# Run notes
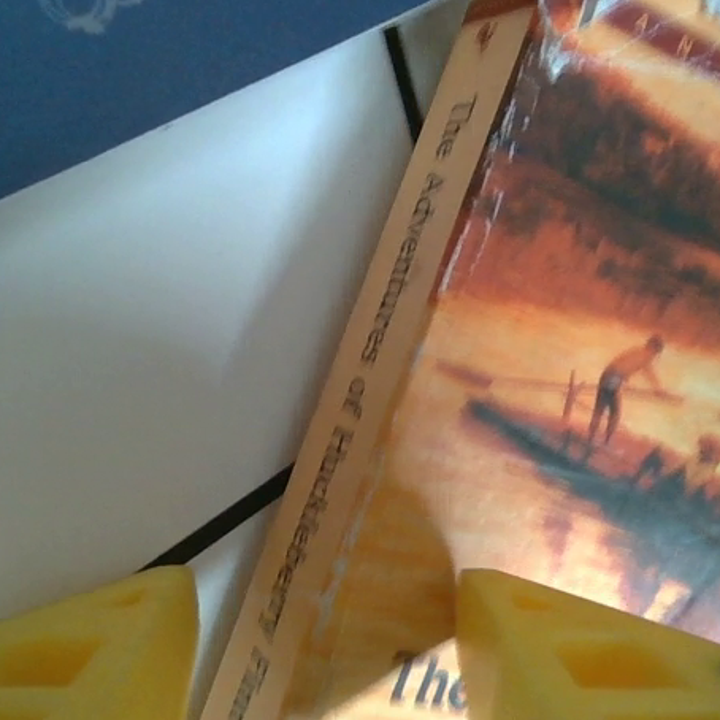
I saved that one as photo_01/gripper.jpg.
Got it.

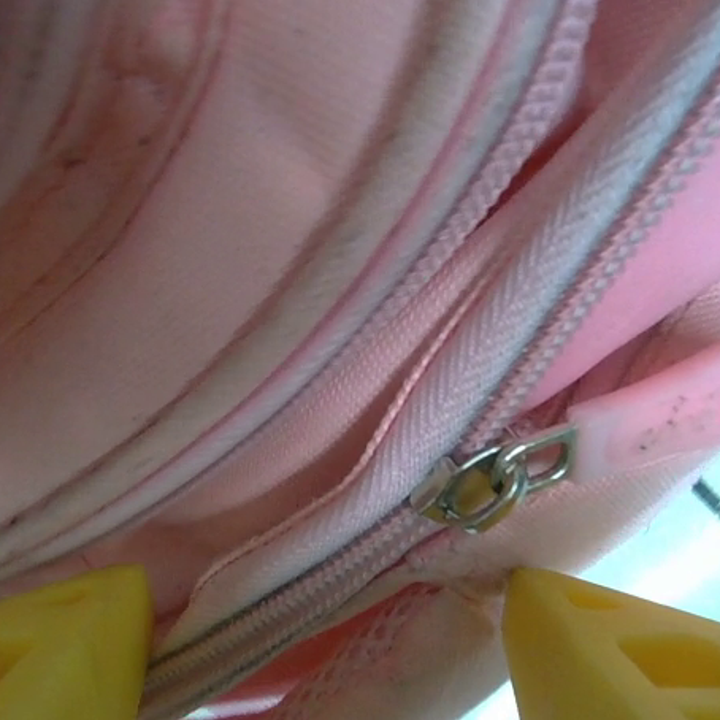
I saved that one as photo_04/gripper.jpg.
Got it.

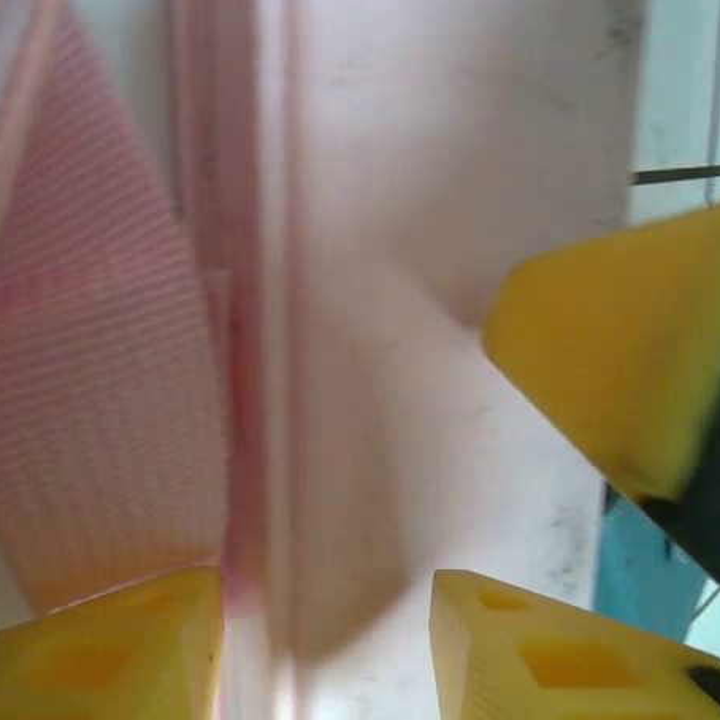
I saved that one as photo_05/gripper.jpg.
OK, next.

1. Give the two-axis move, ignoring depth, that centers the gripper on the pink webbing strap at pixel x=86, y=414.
Left by 3.0 cm, up by 3.3 cm
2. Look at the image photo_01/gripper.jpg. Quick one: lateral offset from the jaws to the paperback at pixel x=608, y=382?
Right by 4.1 cm
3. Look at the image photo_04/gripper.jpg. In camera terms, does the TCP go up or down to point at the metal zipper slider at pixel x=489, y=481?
Up
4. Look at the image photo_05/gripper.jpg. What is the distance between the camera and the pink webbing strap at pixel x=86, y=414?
About 7.7 cm
